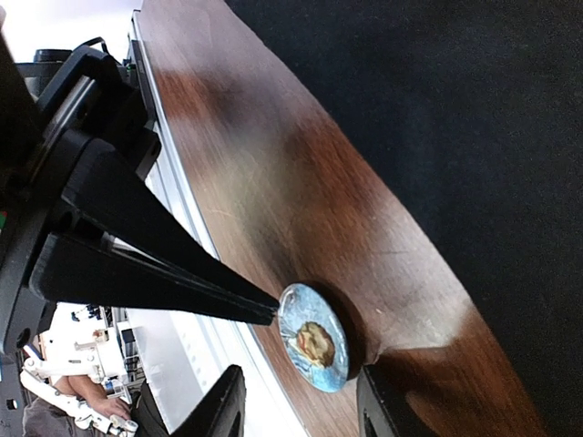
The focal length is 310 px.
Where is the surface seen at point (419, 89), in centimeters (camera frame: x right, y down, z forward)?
(3.1, -3.1, 6.8)

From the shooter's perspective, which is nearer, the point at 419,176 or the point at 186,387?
the point at 419,176

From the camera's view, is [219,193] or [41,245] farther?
[219,193]

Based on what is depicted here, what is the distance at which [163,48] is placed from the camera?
23.9cm

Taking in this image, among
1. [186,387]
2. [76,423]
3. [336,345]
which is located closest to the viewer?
[336,345]

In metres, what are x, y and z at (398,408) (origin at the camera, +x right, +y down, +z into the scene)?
(0.025, 0.047, 0.063)

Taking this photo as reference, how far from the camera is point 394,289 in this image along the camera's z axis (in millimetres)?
82

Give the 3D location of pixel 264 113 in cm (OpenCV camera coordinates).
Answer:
(-1.3, -4.2, 12.2)

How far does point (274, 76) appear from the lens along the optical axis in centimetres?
11.5

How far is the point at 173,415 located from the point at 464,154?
0.496m

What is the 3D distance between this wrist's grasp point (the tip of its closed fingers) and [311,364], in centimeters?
1.5

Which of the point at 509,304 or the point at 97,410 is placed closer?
the point at 509,304

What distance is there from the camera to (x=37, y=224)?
62 mm

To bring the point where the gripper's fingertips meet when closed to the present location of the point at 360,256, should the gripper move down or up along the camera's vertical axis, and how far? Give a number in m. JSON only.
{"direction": "up", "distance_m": 0.043}

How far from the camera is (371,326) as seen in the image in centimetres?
9.0

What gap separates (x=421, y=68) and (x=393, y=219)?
0.040 metres

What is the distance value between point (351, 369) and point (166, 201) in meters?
0.200

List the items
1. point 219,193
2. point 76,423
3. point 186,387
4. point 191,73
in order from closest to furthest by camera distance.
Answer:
point 219,193
point 191,73
point 186,387
point 76,423

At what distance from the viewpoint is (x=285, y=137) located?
11.3 cm

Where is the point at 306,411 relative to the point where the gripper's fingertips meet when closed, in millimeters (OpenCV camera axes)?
(3, 33, 28)

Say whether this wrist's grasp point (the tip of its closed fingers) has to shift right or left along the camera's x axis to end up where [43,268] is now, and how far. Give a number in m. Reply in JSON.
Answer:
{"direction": "left", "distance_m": 0.067}

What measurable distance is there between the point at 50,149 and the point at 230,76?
0.316ft

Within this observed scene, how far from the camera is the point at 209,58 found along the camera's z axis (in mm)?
162

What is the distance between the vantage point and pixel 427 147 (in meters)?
0.069

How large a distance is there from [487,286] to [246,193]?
0.106m

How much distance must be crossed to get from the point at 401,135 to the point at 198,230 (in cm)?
14.6

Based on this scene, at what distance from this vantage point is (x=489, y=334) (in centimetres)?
6.0
